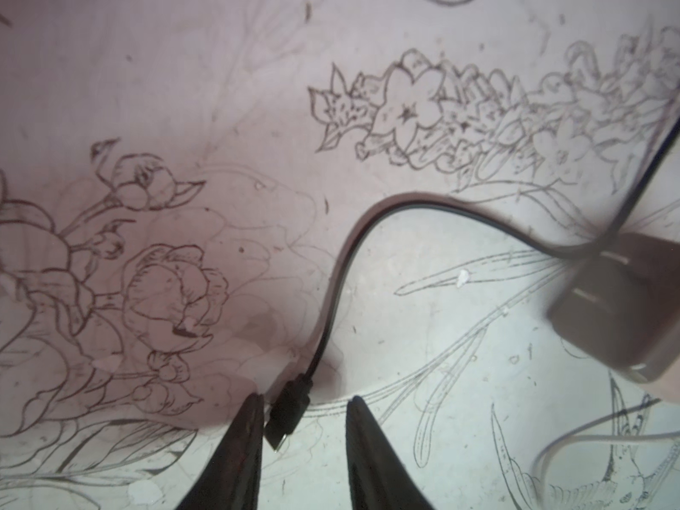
- the point at column 11, row 111 distance from lens (inches): 2
- the point at column 475, row 203 distance from lens (inches): 4
- the point at column 638, row 193 distance from lens (inches): 4
- the point at column 180, row 493 distance from lens (inches): 4
- the point at column 171, row 383 distance from lens (inches): 3
- the point at column 318, row 89 distance from lens (inches): 3
- depth of the point at column 623, row 350 (inches): 4
- 3D dist the point at column 180, row 493 to the point at column 318, row 89 (inches): 5
